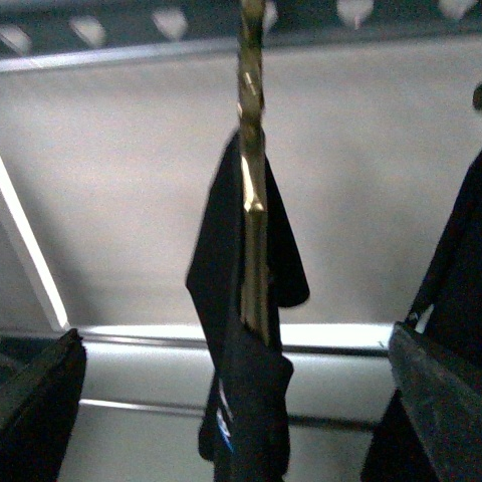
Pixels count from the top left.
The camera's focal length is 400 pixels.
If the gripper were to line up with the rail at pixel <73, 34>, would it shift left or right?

left

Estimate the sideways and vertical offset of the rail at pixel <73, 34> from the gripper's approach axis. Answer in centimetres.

9 cm left, 6 cm up

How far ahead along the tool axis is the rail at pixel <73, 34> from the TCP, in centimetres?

about 23 cm

